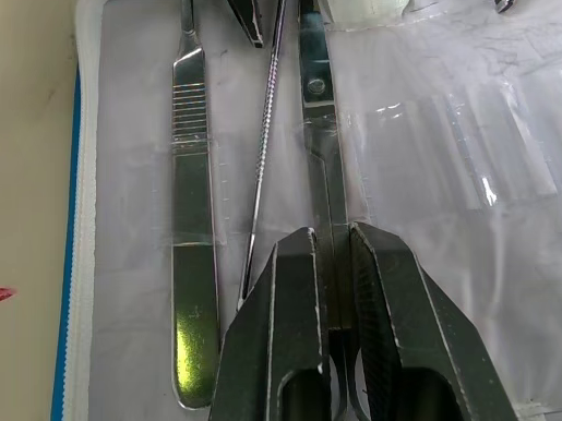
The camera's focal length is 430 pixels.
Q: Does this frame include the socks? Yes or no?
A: no
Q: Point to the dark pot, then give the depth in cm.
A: not in this picture
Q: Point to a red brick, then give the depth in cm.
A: no red brick visible
Q: How far away does the scissors sit from the point where this was shot?
A: ~10.4 centimeters
